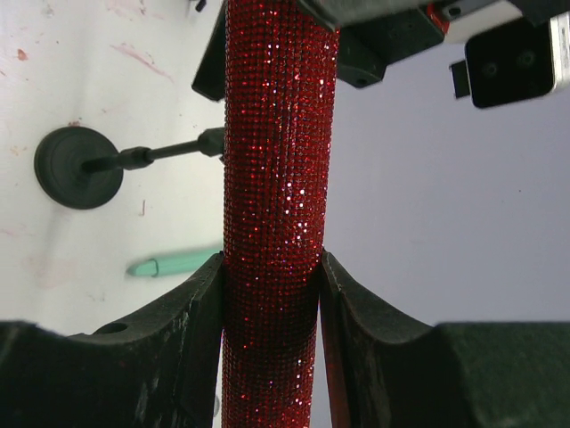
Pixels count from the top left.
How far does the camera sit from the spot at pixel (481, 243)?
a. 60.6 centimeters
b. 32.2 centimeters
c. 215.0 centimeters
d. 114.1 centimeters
a

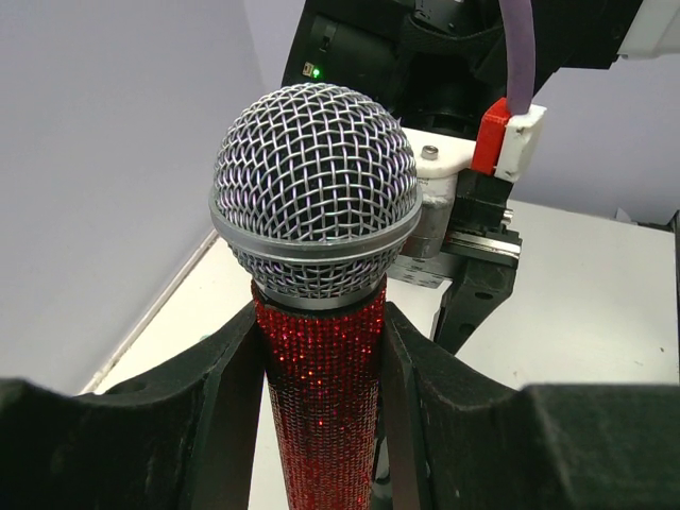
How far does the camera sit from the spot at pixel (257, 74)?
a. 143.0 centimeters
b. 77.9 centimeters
b

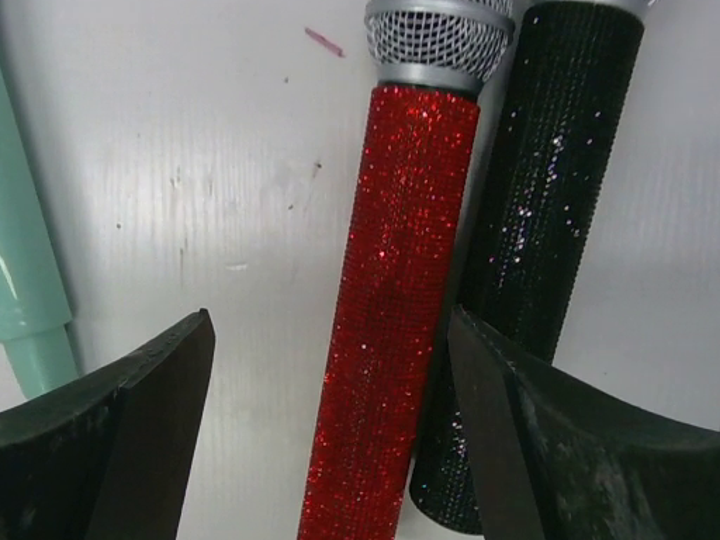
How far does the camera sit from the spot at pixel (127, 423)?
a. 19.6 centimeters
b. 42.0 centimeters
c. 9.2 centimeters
c

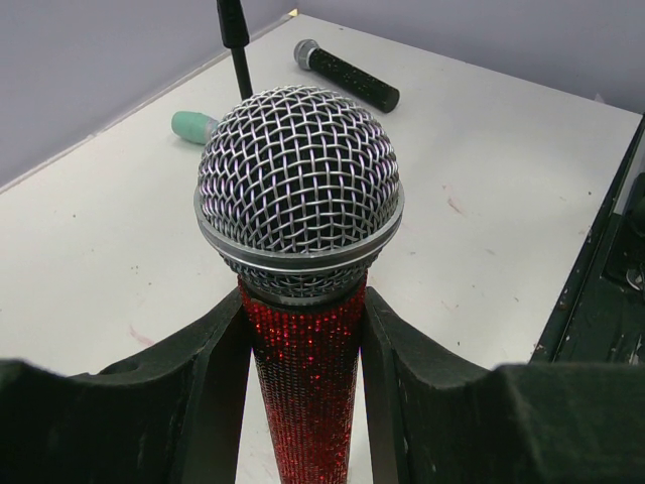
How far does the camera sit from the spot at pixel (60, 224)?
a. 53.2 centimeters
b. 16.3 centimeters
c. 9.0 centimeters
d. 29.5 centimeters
a

